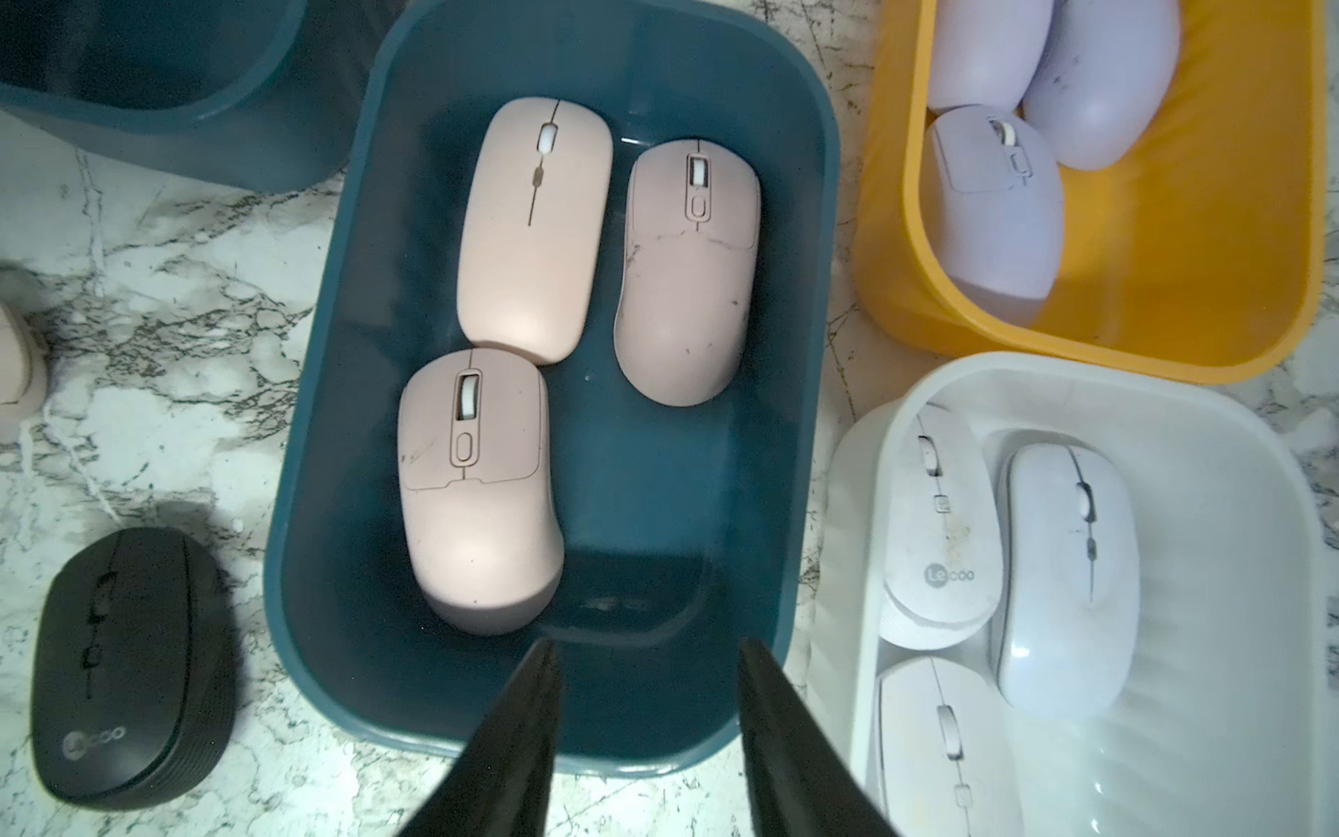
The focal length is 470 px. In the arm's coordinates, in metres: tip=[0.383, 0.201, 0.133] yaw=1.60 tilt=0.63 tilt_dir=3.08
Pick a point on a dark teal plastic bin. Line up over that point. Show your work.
Dark teal plastic bin: at (681, 489)
Where the gripper would land: (640, 575)
Offset right in the image ≈ 0.019 m
Offset up in the image ≈ 0.036 m
Image right, in the arm's axes = (cos(yaw), sin(yaw)) = (cos(1.60), sin(1.60)) = (-0.029, 1.000)
Image up, in the arm's axes = (-sin(yaw), cos(yaw)) = (-1.000, -0.029)
Move = offset right * image right + offset up * image up = 0.019 * (-0.029, 1.000) + 0.036 * (-1.000, -0.029) = (-0.037, 0.018) m
New position = tip + move = (0.383, 0.201) + (-0.037, 0.018) = (0.346, 0.219) m
Distance to move = sqrt((-0.037)^2 + 0.018^2) = 0.041 m
Already lined up (within 0.02 m)? 0.041 >= 0.02, so no
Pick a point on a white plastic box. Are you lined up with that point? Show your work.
White plastic box: at (1211, 754)
Where the gripper would land: (640, 575)
Offset right in the image ≈ 0.226 m
Offset up in the image ≈ -0.059 m
Image right, in the arm's axes = (cos(yaw), sin(yaw)) = (cos(1.60), sin(1.60)) = (-0.029, 1.000)
Image up, in the arm's axes = (-sin(yaw), cos(yaw)) = (-1.000, -0.029)
Move = offset right * image right + offset up * image up = 0.226 * (-0.029, 1.000) + (-0.059) * (-1.000, -0.029) = (0.052, 0.228) m
New position = tip + move = (0.383, 0.201) + (0.052, 0.228) = (0.435, 0.429) m
Distance to move = sqrt(0.052^2 + 0.228^2) = 0.234 m
Lined up (within 0.02 m)? 0.234 >= 0.02, so no
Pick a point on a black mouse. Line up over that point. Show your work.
Black mouse: at (137, 652)
Where the gripper would land: (640, 575)
Offset right in the image ≈ -0.185 m
Offset up in the image ≈ -0.022 m
Image right, in the arm's axes = (cos(yaw), sin(yaw)) = (cos(1.60), sin(1.60)) = (-0.029, 1.000)
Image up, in the arm's axes = (-sin(yaw), cos(yaw)) = (-1.000, -0.029)
Move = offset right * image right + offset up * image up = -0.185 * (-0.029, 1.000) + (-0.022) * (-1.000, -0.029) = (0.027, -0.184) m
New position = tip + move = (0.383, 0.201) + (0.027, -0.184) = (0.410, 0.017) m
Distance to move = sqrt(0.027^2 + (-0.184)^2) = 0.186 m
Already lined up (within 0.02 m)? 0.186 >= 0.02, so no
